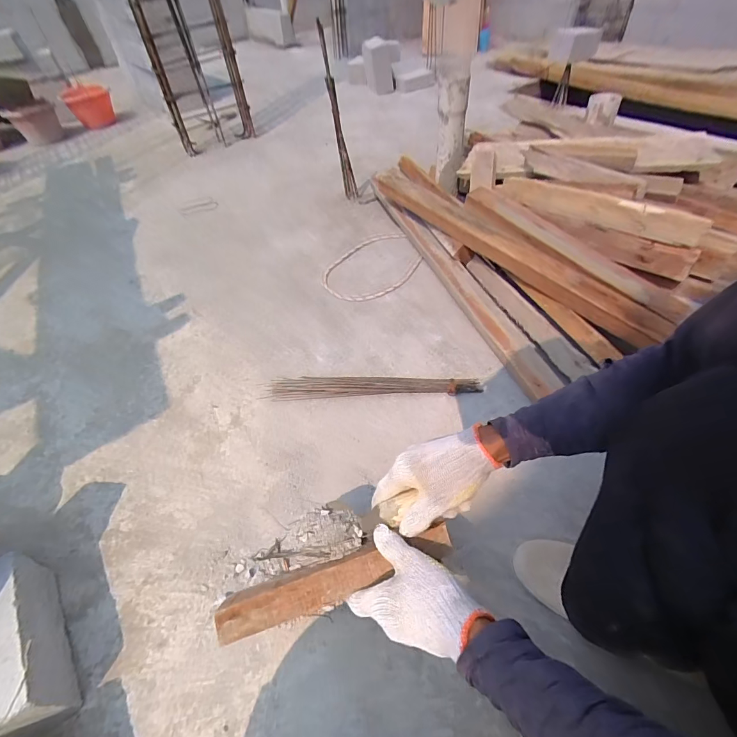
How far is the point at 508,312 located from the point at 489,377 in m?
0.168

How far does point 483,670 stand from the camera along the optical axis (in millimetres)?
290

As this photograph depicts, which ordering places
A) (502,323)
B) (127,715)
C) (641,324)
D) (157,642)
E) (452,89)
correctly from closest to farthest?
(127,715) < (157,642) < (641,324) < (502,323) < (452,89)

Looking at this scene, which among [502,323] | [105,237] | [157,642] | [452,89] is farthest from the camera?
[105,237]

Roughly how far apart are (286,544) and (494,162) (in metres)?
1.052

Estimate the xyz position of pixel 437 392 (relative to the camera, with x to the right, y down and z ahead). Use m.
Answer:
(0.137, 0.047, 0.758)

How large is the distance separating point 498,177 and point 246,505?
39.78 inches

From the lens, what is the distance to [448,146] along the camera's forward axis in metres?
1.054

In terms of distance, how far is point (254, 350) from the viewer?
88.3 cm

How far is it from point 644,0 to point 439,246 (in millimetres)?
1982

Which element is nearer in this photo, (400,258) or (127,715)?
(127,715)

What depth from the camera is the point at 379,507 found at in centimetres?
44.9

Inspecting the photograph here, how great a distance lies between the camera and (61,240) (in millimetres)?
1276

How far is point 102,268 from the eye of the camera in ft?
3.784

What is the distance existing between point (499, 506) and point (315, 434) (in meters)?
0.339

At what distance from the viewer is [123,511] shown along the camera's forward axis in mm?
653

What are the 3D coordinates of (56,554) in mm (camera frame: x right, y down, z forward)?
(-493, 294, 608)

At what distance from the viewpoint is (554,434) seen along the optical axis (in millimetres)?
397

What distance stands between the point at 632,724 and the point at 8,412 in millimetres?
1103

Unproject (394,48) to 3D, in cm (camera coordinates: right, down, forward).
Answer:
(11.7, -144.4, 173.5)

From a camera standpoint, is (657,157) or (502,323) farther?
(657,157)

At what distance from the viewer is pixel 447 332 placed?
85.3 cm

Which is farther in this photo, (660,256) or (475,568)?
(660,256)
